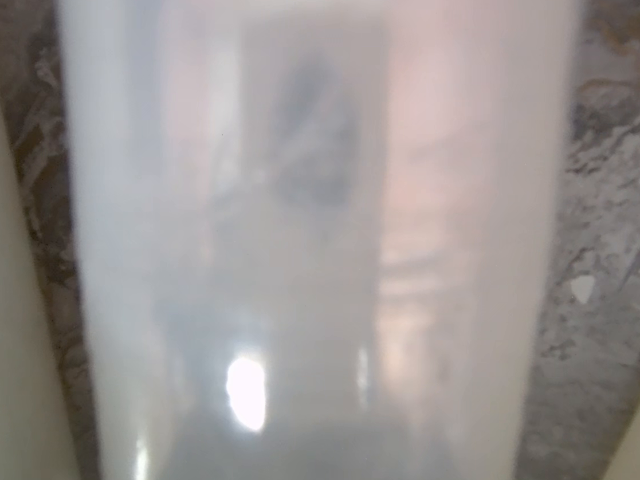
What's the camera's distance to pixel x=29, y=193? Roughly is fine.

9cm

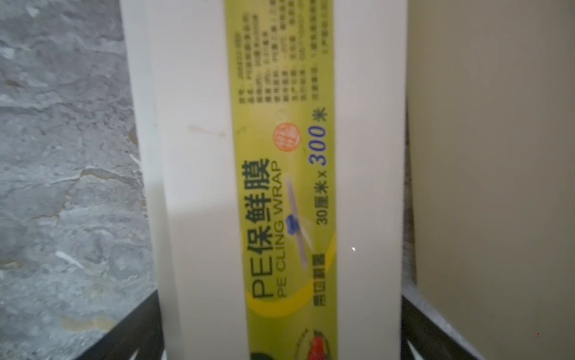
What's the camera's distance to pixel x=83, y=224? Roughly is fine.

10cm

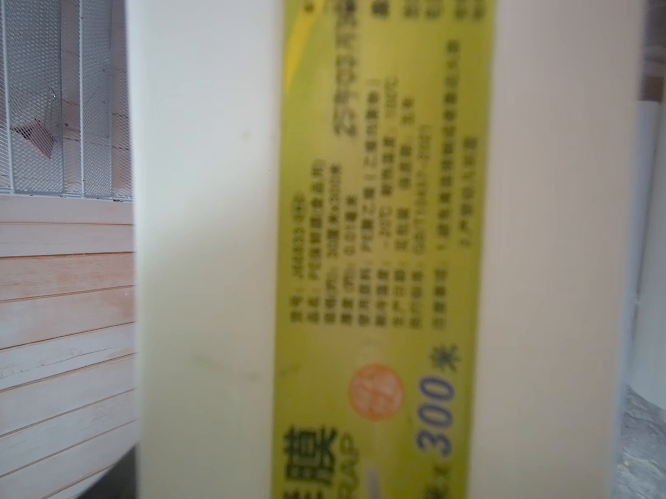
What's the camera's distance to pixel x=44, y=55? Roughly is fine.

38cm

